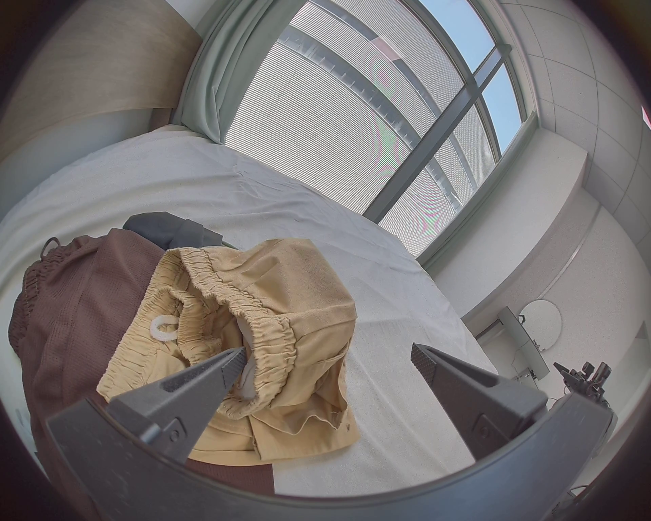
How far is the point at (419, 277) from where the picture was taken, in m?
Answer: 1.019 m.
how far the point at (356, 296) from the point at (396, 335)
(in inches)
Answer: 5.8 in.
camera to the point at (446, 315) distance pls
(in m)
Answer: 0.809 m.
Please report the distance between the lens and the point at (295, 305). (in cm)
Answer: 14.3 cm.
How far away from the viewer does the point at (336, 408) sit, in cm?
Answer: 16.2 cm.
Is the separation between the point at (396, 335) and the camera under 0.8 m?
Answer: Yes.
